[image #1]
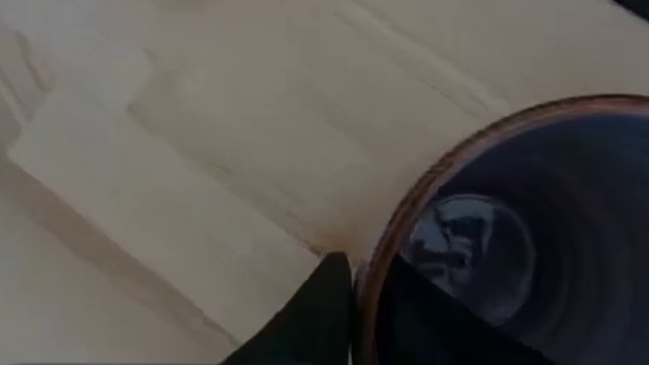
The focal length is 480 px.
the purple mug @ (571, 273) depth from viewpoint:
14.4cm.
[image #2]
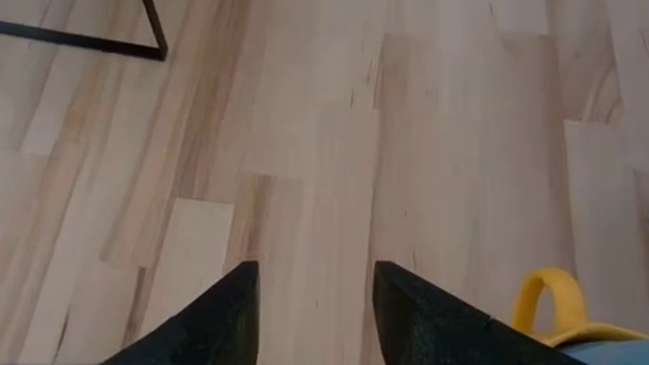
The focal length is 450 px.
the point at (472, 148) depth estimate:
34.2cm.
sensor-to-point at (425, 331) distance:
7.7cm.
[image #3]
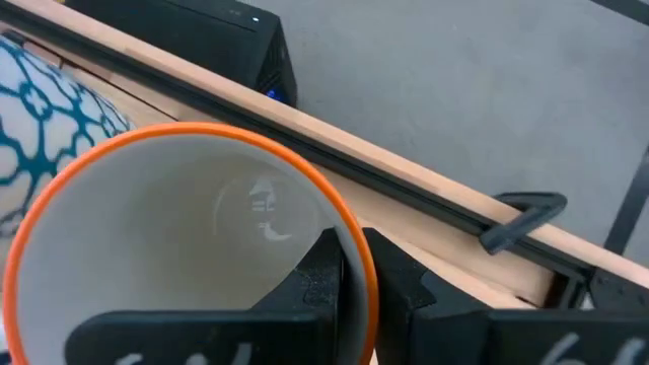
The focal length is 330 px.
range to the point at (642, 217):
108.7cm.
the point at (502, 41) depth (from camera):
113.3cm.
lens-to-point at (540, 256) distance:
30.0cm.
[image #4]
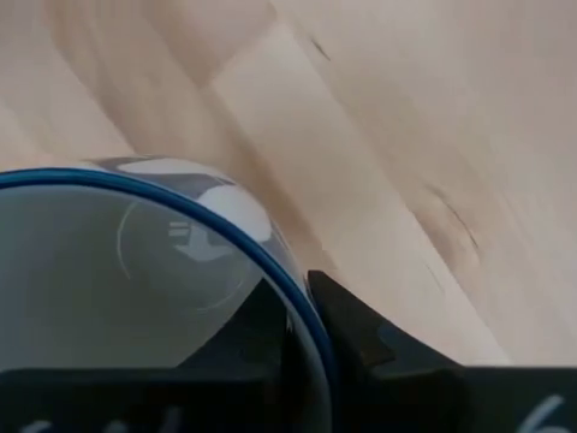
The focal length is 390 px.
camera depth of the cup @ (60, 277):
11.3cm.
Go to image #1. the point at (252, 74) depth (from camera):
20.3cm.
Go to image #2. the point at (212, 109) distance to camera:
33.4cm.
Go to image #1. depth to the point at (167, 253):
19.8cm.
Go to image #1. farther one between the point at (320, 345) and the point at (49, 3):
The point at (49, 3).
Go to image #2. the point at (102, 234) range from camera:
28.7cm.
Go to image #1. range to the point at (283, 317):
7.3cm.
